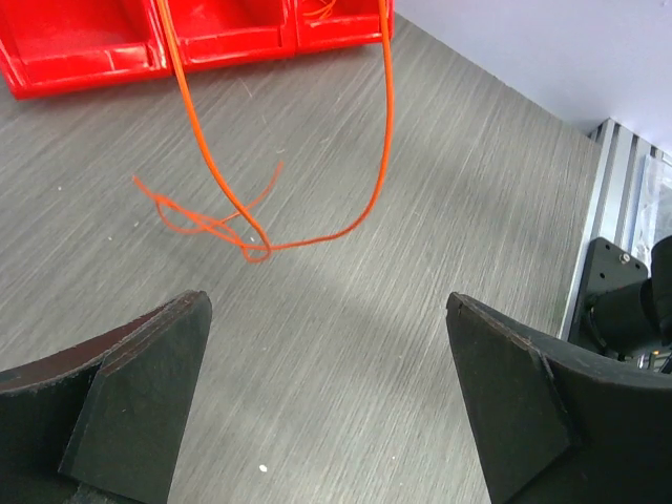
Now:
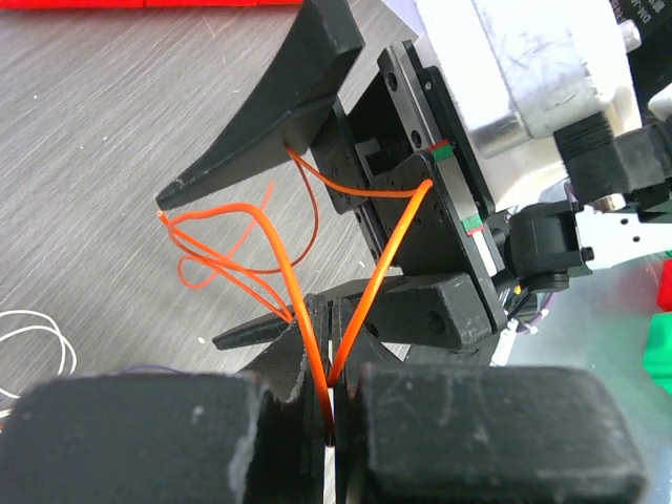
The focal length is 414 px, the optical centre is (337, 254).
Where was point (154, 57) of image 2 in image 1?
[187, 127]
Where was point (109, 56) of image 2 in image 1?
[139, 133]
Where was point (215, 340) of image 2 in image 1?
moved
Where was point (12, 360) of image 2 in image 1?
out of view
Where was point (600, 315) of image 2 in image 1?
out of view
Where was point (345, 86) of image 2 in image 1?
[403, 129]
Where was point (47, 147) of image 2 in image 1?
[71, 243]
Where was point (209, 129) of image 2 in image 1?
[253, 198]
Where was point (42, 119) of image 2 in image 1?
[66, 212]
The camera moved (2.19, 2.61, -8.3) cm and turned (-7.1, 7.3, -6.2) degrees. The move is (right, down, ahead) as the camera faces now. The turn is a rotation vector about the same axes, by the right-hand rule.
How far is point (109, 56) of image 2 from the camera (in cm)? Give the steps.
In image 1: (139, 133)
Lens distortion: small
With the camera's turn undone = (139, 133) rotated by (7.1, -7.3, 6.2) degrees = (77, 36)
Disparity in x = 77 − 109 = -32 px
Pixels from centre = 77 − 337 = -260 px
Depth = (focal length × move right − pixels from centre × move ahead) / disparity = (414 × 2.19 − (-260) × (-8.3)) / (-32) = (906.66 − 2158) / (-32) = -1251.34 / (-32) = 39.1 cm
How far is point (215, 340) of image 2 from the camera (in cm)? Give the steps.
In image 1: it moved, so can't triangulate
Depth by eye ≈ 19.4 cm
